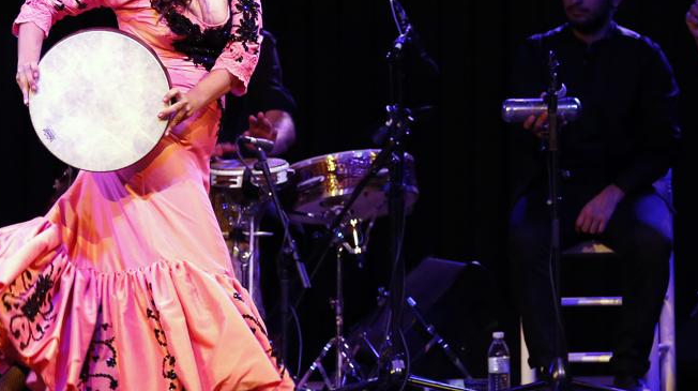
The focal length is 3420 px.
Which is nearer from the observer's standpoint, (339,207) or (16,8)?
(339,207)

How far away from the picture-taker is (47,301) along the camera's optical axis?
8.12 meters

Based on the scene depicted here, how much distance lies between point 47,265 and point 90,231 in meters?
0.15

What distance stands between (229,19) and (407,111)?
3.07 m

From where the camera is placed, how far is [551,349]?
1231cm

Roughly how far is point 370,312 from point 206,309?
5705mm

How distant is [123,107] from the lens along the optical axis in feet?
26.6

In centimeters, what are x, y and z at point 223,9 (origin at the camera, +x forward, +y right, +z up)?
(851, -31, 46)

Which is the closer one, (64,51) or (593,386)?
(64,51)

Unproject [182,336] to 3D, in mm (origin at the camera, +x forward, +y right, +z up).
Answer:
(7964, -387, -329)

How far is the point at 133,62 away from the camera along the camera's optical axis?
322 inches

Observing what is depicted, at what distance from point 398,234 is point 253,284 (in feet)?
2.74

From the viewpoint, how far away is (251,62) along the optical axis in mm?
8479

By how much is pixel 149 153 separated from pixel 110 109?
14cm

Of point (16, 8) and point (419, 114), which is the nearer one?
point (419, 114)

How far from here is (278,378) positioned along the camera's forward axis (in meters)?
8.07

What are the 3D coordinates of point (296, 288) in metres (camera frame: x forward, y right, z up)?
(14.34, -0.22, -0.39)

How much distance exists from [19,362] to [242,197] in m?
4.01

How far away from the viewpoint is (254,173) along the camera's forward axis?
1180 centimetres

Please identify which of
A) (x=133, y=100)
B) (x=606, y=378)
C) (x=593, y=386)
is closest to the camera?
(x=133, y=100)

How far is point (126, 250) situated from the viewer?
8175 mm

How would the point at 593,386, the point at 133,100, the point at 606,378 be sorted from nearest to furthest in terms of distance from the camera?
1. the point at 133,100
2. the point at 593,386
3. the point at 606,378

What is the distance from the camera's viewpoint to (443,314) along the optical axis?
42.8 ft
